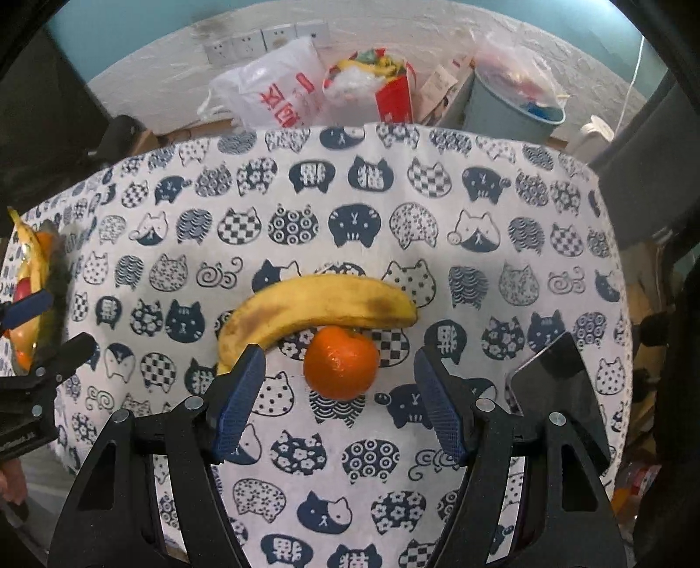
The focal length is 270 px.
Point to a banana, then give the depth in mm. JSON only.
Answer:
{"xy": [315, 308], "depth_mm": 168}

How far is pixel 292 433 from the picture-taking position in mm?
171

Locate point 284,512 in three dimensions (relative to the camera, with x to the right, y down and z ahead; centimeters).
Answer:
(-3.9, 16.6, 14.0)

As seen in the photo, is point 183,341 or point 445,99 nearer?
point 183,341

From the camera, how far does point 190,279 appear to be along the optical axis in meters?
0.21

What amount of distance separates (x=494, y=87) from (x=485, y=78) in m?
0.03

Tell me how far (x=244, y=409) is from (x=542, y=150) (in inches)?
12.83

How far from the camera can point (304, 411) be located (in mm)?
176

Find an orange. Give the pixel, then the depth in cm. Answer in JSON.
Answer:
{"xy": [341, 369], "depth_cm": 14.9}

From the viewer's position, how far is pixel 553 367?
154 mm

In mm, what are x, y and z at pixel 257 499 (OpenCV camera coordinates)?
(-60, 161, 146)

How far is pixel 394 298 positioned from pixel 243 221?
5.54 inches

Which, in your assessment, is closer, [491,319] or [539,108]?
[491,319]

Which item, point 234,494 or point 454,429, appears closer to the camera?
point 454,429

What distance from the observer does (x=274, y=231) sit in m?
0.21

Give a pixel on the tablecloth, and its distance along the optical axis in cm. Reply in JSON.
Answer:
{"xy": [481, 261], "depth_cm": 19.4}

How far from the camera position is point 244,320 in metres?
0.17

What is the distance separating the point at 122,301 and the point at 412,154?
29.7 centimetres

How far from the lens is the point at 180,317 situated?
0.648ft

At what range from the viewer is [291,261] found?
0.21 meters
